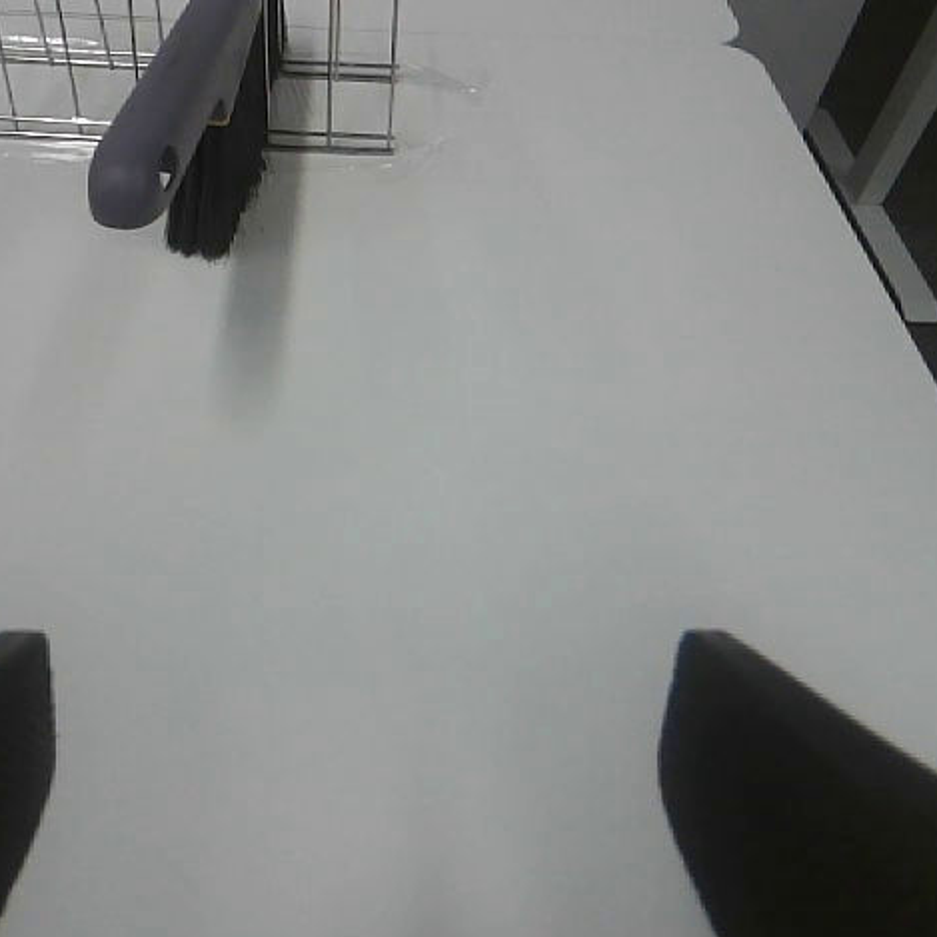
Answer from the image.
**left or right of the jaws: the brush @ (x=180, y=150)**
left

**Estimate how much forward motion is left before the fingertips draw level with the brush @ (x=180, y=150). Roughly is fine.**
about 13 inches

